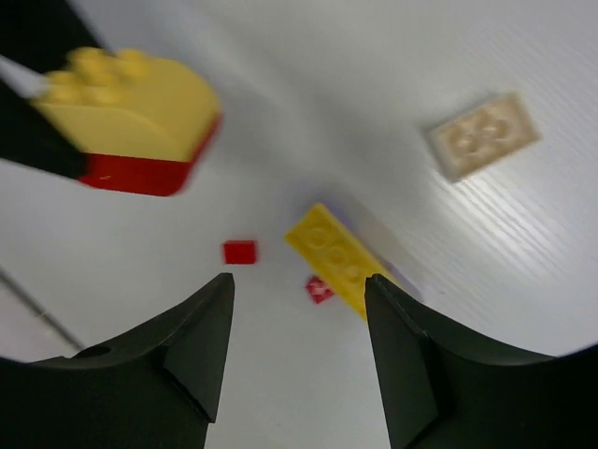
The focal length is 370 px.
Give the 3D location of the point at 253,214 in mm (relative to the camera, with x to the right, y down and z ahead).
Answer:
(-38, -10, 266)

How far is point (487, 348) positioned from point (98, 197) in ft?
0.997

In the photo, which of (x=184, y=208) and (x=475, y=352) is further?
(x=184, y=208)

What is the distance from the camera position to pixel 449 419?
0.066 metres

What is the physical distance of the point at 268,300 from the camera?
0.911ft

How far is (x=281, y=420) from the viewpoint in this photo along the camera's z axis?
0.979 ft

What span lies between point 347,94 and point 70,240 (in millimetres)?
258

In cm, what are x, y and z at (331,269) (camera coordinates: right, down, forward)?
(1.6, 2.5, 22.9)

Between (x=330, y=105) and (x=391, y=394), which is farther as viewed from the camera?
(x=330, y=105)

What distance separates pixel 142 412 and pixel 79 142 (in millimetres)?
99

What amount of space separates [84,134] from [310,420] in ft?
0.862

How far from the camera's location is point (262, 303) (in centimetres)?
28.0

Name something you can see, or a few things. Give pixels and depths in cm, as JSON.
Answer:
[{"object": "red brick", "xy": [132, 172], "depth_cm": 13.2}, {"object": "cream brick", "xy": [485, 136], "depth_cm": 21.4}]

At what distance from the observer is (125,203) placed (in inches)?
11.38

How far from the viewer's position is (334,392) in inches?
11.08

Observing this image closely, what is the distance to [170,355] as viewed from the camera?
78 millimetres

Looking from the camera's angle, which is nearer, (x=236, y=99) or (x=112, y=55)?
(x=112, y=55)

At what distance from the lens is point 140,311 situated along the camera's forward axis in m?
0.308
